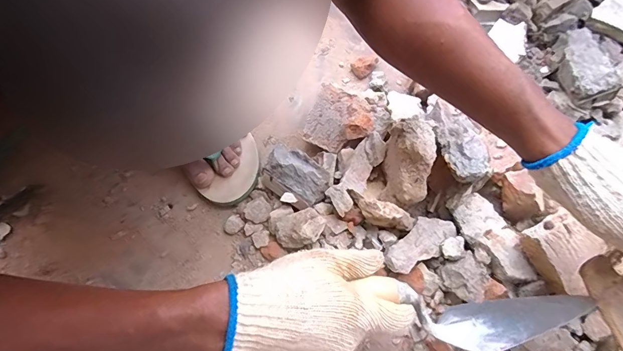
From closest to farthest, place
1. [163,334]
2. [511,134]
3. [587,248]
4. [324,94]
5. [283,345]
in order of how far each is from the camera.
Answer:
[163,334] < [283,345] < [511,134] < [587,248] < [324,94]

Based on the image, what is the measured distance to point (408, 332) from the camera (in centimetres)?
44.6

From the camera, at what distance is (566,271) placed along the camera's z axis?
428 millimetres

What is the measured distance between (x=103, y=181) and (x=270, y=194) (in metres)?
0.250

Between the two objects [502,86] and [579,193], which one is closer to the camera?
[579,193]

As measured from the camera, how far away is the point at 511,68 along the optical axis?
0.977ft

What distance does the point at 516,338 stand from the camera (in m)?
0.303

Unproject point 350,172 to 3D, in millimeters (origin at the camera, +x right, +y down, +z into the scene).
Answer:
(51, -4, 484)

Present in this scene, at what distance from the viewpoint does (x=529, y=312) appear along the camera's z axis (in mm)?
327

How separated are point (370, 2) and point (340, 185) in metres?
0.215

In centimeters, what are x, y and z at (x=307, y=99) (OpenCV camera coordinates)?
(-0.7, -12.1, 58.0)

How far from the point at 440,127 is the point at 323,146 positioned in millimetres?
162

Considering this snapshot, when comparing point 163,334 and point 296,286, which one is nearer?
point 163,334

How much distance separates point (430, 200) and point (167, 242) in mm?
375

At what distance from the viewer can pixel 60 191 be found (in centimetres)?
52.5

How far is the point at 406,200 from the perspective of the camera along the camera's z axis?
1.488ft

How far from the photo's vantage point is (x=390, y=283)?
332mm

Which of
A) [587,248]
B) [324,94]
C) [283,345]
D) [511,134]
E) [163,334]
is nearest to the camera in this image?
[163,334]

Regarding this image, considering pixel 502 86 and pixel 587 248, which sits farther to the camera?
pixel 587 248

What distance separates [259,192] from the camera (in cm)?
52.2

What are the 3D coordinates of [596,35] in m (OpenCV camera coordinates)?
(0.421, -0.207, 0.559)

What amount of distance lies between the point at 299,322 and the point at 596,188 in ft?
0.760

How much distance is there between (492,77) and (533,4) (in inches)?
16.02
